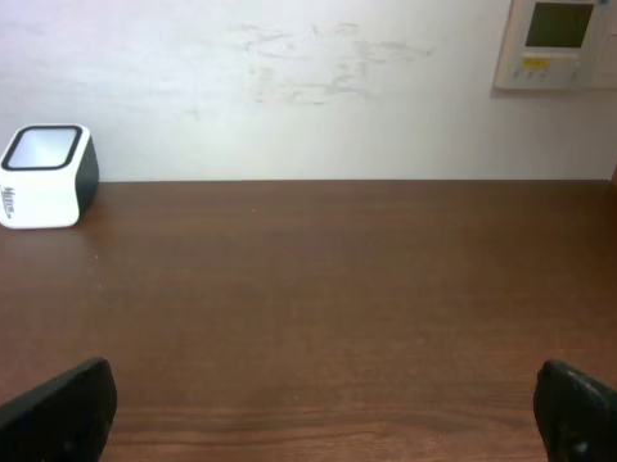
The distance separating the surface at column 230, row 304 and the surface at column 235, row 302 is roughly 0.006 m.
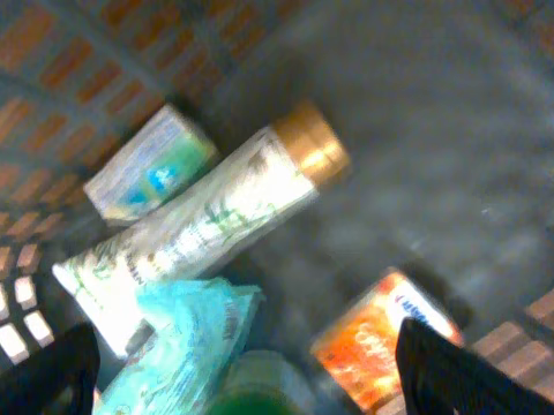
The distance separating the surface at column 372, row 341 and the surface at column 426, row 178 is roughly 0.113 m.
